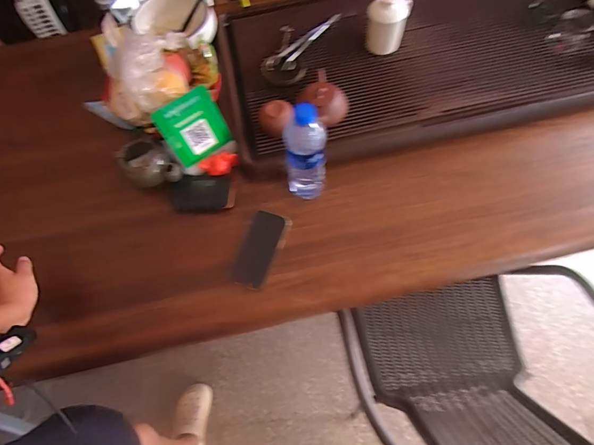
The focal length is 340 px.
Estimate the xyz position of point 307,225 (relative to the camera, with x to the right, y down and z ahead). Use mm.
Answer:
(20, 7, 671)

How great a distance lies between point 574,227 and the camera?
641 mm

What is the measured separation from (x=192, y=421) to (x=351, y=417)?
53.4 centimetres

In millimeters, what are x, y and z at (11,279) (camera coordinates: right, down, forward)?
(-472, 95, 562)

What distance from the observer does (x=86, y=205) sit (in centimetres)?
72.4

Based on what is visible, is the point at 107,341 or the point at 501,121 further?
the point at 501,121

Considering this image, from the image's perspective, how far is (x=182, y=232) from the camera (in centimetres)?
68.6

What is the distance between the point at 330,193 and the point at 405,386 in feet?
1.703

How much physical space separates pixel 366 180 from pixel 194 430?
0.987 meters

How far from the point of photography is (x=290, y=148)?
545 mm

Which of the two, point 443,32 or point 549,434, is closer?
point 549,434

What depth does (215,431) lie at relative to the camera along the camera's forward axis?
1.161 metres

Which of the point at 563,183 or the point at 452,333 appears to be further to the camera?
the point at 452,333

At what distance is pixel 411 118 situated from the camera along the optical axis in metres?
0.716

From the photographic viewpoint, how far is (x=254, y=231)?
66.6cm

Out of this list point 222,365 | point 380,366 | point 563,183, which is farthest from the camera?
point 222,365

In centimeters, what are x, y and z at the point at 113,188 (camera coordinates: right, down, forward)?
(-38.9, -7.3, 72.1)

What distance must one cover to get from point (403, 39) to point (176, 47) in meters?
0.494

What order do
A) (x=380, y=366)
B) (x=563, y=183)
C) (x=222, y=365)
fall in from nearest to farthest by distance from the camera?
(x=563, y=183) < (x=380, y=366) < (x=222, y=365)

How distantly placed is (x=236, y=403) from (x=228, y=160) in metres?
0.910

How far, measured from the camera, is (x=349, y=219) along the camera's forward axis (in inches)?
26.39

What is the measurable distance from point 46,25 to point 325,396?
1468 mm

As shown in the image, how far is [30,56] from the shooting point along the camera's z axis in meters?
1.045
